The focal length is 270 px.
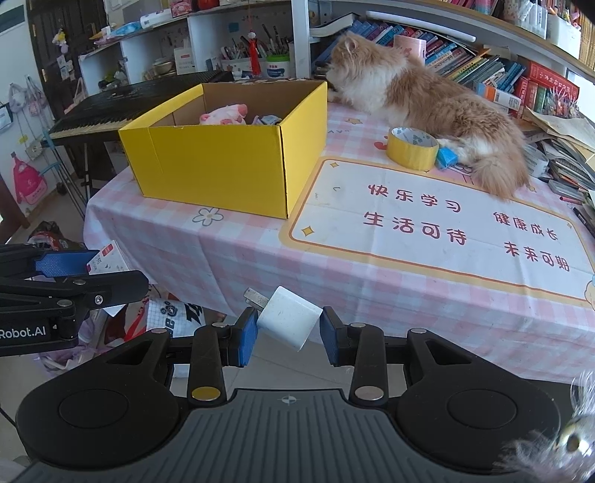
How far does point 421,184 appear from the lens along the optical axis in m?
0.365

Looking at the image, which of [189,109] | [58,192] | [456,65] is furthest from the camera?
[58,192]

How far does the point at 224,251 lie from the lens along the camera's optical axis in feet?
1.042

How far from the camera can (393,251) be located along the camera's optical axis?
281 mm

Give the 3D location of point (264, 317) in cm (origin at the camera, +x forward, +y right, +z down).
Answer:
(12.8, -1.1, 3.3)

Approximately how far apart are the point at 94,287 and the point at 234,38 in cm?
113.1

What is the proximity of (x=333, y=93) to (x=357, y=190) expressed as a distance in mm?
409

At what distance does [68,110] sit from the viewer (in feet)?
3.931

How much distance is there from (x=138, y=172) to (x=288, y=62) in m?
0.620

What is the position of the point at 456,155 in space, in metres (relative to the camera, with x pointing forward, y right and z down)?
(0.393, 0.289, -0.157)

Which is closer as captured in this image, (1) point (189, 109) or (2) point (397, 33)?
(1) point (189, 109)

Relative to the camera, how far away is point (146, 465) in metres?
0.033

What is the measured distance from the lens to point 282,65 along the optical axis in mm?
718

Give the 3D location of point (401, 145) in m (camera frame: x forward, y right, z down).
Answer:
(0.381, 0.176, -0.156)

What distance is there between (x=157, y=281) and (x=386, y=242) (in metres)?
0.395

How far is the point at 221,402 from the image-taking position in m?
0.055

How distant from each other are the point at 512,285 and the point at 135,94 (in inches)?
43.81

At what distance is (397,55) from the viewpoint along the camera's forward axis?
0.484m

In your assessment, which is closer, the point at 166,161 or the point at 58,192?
the point at 166,161

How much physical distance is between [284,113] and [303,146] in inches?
5.80

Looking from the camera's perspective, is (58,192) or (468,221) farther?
(58,192)

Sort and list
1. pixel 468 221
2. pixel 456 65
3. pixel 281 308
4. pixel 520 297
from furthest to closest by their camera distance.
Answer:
pixel 456 65
pixel 468 221
pixel 520 297
pixel 281 308

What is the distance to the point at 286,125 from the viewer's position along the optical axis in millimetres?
250
